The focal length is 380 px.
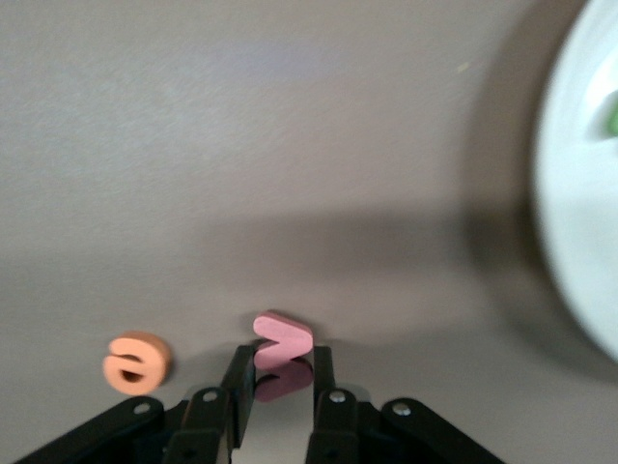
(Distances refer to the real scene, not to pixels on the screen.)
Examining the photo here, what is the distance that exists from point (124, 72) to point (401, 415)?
0.160m

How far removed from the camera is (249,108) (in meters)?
0.152

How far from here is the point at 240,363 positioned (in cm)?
14.2

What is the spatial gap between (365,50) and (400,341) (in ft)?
0.408

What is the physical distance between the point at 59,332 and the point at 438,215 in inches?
6.80

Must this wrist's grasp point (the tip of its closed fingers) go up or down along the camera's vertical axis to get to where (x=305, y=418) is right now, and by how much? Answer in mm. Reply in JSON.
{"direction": "down", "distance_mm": 25}

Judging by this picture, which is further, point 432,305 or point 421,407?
point 432,305

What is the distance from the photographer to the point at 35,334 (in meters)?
0.163

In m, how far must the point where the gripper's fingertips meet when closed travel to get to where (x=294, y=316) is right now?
0.024

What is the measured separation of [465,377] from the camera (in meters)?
0.170

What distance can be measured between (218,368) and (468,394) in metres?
0.115

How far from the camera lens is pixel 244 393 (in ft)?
0.453

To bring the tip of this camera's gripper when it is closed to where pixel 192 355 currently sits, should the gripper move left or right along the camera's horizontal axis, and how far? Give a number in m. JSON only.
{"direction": "left", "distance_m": 0.042}

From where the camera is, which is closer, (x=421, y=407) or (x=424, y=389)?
(x=421, y=407)

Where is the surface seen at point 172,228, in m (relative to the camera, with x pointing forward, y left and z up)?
(0.157, 0.059, 0.002)

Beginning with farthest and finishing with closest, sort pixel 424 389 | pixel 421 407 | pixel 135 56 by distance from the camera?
pixel 424 389, pixel 135 56, pixel 421 407

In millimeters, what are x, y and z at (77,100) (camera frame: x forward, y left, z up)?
(150, 95, 54)

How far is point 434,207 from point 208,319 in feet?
0.357

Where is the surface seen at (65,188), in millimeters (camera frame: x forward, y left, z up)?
(154, 103, 19)

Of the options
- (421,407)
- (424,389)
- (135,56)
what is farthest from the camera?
(424,389)

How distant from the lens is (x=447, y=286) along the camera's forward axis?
0.536 feet

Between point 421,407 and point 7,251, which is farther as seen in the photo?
point 7,251

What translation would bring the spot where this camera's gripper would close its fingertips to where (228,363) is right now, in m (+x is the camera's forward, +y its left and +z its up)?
(0.003, 0.026, 0.002)

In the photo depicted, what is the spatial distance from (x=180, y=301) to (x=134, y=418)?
0.062m

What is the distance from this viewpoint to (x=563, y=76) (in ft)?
0.421

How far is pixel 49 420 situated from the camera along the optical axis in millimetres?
168

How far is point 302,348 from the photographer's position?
0.496 feet
